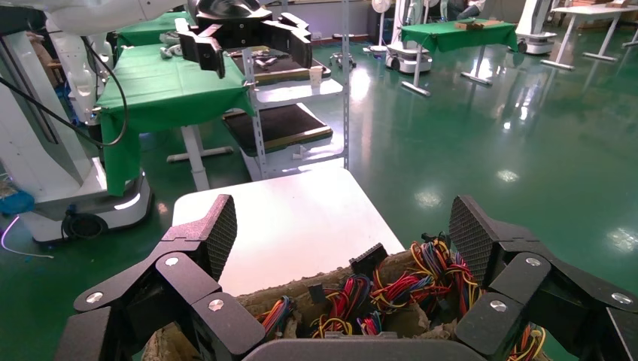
The surface at (383, 286) to the surface at (150, 216), how far? In feet, please. No need to be exact.
6

The surface at (253, 161) to the surface at (396, 199), how far? In feet, please. No need to be exact.
3

The surface at (13, 171) to the surface at (330, 221), how far? In feet, please. No need to be exact.
5

I'd like the distance from the camera to the surface at (13, 171). In feet, please. No need to be exact.
5

Find the depth of the surface at (593, 205). In feet, please. No need to be exact.
6

Compare the depth of the surface at (330, 221) and the surface at (150, 216); which is closer to the camera?
surface at (330, 221)

Which of the surface at (383, 286) and the surface at (253, 161) is at the greater distance from the camera?
surface at (253, 161)

What's the camera's distance to the surface at (396, 199)? In feet, please. No need to be exact.
7

